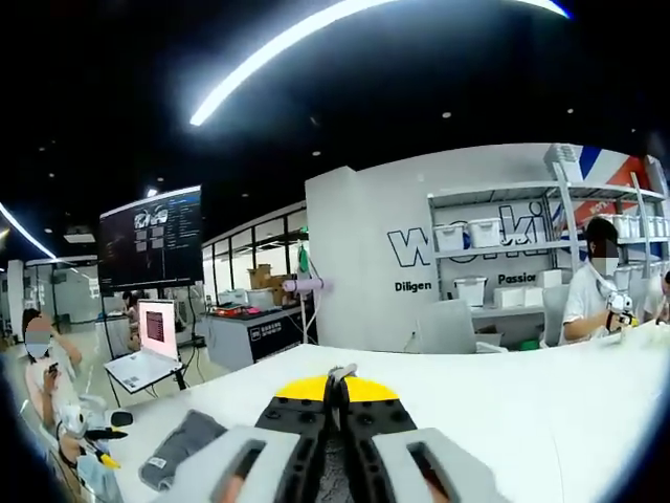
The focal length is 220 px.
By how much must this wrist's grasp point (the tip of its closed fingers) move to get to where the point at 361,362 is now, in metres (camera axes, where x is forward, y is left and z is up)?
(0.713, -0.091, -0.323)

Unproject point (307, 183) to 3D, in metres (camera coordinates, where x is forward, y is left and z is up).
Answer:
(2.917, 0.411, 1.189)

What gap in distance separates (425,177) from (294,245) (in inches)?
99.53

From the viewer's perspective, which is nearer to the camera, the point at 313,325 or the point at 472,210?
the point at 472,210

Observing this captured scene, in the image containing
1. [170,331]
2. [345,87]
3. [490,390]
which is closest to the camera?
[490,390]

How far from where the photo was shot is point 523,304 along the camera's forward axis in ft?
4.673

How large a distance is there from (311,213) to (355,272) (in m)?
1.004

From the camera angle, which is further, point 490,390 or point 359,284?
point 359,284

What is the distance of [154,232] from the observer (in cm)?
57.1

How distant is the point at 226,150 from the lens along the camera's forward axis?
211.9 centimetres

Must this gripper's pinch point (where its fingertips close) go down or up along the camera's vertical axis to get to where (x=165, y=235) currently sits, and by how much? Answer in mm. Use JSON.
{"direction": "up", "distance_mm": 170}

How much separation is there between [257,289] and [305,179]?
1728 mm

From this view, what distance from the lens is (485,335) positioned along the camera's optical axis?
1698mm

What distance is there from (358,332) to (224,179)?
9.320ft

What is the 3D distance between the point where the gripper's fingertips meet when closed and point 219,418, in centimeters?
56.1

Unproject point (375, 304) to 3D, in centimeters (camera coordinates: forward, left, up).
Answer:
(267.9, -47.7, -43.8)

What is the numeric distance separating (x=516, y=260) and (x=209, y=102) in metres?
3.264

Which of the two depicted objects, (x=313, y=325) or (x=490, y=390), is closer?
(x=490, y=390)

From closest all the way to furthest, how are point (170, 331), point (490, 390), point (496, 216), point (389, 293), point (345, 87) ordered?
point (490, 390) < point (170, 331) < point (345, 87) < point (496, 216) < point (389, 293)

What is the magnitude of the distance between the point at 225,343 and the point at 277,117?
2.539 metres

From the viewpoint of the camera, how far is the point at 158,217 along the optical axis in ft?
1.883

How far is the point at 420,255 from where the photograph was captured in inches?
95.31

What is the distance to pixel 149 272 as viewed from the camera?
0.567 metres

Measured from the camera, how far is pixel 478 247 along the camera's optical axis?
1.583 meters

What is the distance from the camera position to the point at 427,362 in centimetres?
74.4

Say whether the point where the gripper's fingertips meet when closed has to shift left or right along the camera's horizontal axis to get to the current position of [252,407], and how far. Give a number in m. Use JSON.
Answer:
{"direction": "left", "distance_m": 0.252}

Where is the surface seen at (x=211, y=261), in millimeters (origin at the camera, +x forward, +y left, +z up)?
(5258, 3335, 200)
